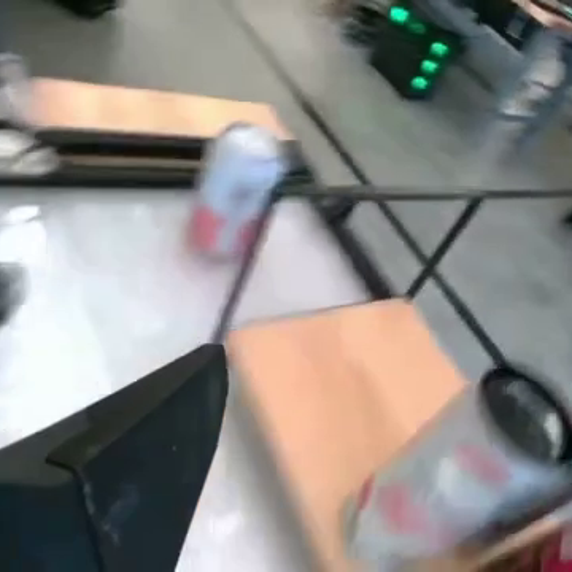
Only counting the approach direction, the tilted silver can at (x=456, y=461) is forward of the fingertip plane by 10.0 cm.
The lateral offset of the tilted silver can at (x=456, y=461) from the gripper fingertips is 3.9 cm right.
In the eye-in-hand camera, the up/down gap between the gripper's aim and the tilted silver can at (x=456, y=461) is 10.4 cm down.
